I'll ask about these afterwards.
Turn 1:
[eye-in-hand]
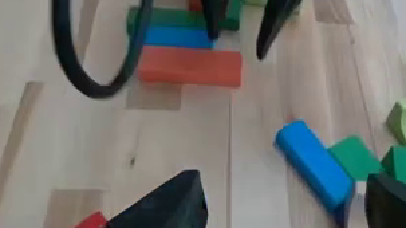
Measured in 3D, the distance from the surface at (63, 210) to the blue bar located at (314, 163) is 7.5 inches.
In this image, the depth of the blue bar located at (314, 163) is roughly 13.0 inches.
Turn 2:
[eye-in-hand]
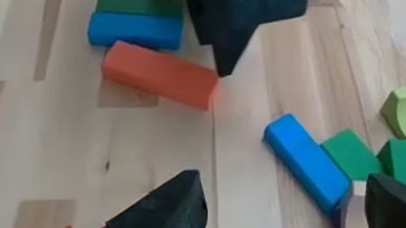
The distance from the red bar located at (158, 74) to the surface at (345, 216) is 6.9 inches.
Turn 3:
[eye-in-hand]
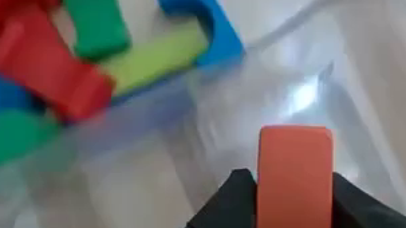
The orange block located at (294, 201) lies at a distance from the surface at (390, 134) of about 8.0 inches.
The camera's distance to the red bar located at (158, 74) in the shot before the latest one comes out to 13.6 inches.
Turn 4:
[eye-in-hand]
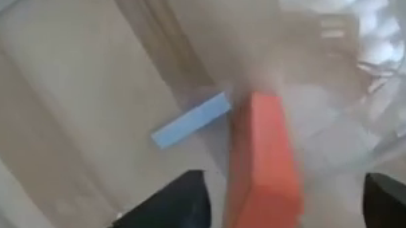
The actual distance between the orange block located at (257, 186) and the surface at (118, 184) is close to 4.6 inches.
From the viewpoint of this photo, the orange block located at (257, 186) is 4.7 inches away.
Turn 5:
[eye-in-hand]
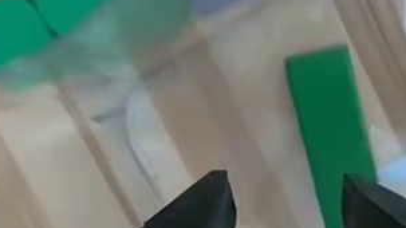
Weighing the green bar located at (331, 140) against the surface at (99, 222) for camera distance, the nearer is the green bar located at (331, 140).
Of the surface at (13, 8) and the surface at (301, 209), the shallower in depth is the surface at (13, 8).
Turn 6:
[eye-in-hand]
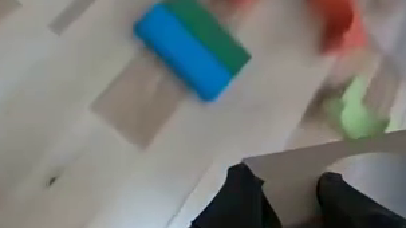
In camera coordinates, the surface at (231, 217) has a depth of 3.1 inches.
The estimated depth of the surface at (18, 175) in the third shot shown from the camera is 11.0 inches.
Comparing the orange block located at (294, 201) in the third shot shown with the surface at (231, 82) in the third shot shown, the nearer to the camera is the orange block located at (294, 201) in the third shot shown.
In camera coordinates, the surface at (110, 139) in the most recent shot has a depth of 11.5 inches.
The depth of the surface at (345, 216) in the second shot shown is 10.5 inches.
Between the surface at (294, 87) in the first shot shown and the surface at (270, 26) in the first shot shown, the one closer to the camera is the surface at (270, 26) in the first shot shown.
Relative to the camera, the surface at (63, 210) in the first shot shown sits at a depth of 12.8 inches.
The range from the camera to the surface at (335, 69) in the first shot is 15.8 inches.
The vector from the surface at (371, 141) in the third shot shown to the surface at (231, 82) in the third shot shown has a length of 3.8 inches.
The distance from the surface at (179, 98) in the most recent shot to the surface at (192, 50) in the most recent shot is 1.4 inches.
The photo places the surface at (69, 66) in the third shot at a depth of 10.3 inches.
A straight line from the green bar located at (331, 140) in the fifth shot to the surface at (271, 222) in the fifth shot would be 2.1 inches long.
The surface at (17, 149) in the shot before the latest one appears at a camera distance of 9.3 inches.
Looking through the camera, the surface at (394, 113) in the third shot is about 10.5 inches away.
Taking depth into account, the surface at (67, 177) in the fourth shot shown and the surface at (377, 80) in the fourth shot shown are 6.2 inches apart.
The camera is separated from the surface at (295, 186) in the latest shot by 3.8 inches.
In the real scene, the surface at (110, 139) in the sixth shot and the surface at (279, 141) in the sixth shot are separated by 5.2 inches, point to point.
